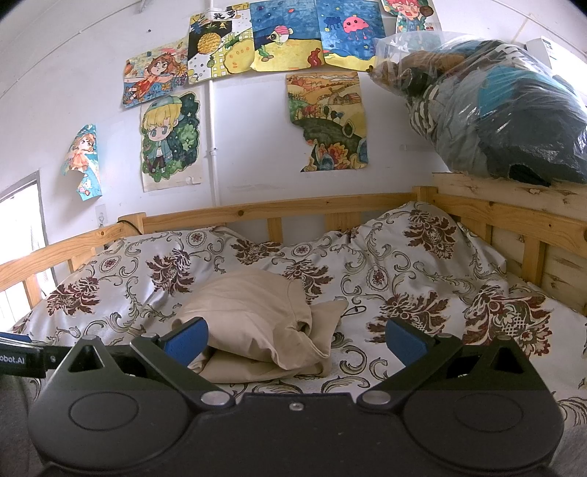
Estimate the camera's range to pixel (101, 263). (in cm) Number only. 63.0
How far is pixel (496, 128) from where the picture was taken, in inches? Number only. 16.1
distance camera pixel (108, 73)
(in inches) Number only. 31.5
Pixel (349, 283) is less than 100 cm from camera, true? Yes
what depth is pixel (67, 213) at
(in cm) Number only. 94.8
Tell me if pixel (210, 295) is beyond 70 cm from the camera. No
